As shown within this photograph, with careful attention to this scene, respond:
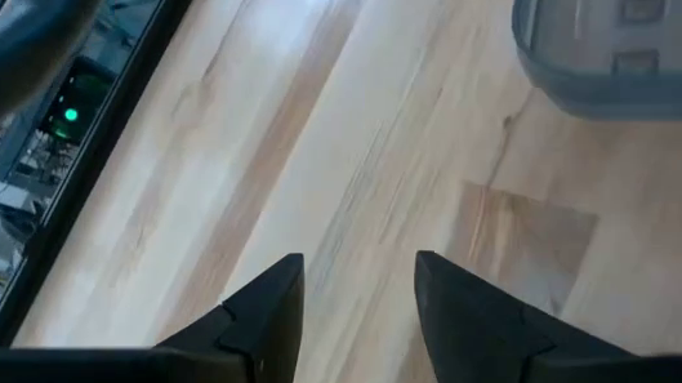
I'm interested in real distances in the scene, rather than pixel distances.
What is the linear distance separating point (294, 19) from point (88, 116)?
2710 millimetres

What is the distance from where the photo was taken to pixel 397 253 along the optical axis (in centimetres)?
14.6

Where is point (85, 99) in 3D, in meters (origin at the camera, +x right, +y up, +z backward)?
(-1.526, 0.546, -2.425)

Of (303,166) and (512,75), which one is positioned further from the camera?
(303,166)

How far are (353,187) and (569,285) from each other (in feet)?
0.278

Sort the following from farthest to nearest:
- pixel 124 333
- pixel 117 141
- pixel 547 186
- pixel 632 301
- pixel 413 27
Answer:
1. pixel 117 141
2. pixel 124 333
3. pixel 413 27
4. pixel 547 186
5. pixel 632 301

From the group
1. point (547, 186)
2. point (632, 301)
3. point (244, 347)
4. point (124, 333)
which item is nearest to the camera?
point (244, 347)

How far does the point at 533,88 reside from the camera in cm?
13.9

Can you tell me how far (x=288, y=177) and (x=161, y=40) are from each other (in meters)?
0.249

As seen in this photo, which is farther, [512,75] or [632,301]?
[512,75]

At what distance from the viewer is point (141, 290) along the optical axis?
24.0cm

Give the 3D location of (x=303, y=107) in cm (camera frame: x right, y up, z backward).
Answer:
(-1.9, 4.2, -21.0)

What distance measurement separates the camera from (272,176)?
205 mm

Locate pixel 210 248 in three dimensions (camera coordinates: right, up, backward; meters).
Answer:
(-0.068, -0.030, -0.214)

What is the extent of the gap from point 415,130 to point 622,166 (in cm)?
6.9

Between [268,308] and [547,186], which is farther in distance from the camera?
[547,186]

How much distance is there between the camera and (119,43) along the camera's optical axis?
2843 mm

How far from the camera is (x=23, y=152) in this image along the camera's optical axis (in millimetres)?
2491

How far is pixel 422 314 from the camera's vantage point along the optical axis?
99mm

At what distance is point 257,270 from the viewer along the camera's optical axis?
0.611ft

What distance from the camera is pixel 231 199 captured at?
0.219 m

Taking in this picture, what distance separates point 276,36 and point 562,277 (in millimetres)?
208

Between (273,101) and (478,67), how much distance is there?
0.375 feet
